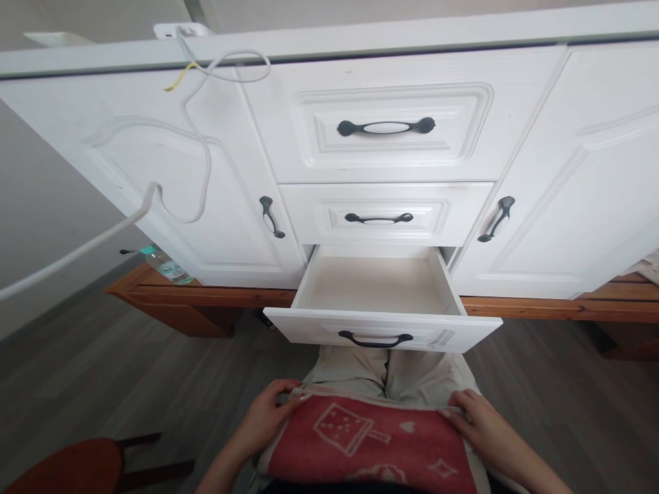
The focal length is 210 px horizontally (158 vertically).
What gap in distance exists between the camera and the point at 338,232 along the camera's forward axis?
65.7cm

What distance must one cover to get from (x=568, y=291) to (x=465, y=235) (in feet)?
1.605

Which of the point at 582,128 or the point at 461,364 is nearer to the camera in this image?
the point at 582,128

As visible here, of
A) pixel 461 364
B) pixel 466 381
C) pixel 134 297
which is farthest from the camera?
pixel 134 297

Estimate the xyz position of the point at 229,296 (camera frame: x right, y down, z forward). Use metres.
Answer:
(-0.351, 0.236, 0.813)

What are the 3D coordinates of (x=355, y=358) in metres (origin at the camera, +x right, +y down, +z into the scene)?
(0.059, 0.329, 0.477)

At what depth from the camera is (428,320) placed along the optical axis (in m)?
0.351

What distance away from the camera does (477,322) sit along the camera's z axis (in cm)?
33.0

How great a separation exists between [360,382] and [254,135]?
63.0 centimetres

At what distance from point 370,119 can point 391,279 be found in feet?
1.634

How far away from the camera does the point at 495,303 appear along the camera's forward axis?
632 millimetres

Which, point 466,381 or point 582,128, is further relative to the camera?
point 466,381

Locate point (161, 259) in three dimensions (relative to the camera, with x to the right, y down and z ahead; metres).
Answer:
(-0.592, 0.061, 0.831)

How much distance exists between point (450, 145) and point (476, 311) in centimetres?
65.4

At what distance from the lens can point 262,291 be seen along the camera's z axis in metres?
0.779

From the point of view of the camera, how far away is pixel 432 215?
419 mm

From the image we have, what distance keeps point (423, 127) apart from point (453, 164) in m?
0.097

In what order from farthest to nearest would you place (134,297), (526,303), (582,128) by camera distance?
(134,297) > (526,303) > (582,128)

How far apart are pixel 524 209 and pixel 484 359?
0.972 m

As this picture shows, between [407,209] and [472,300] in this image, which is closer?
[407,209]

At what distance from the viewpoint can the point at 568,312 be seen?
1.993 feet

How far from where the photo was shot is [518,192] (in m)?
0.350

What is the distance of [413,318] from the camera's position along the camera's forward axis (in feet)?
1.182
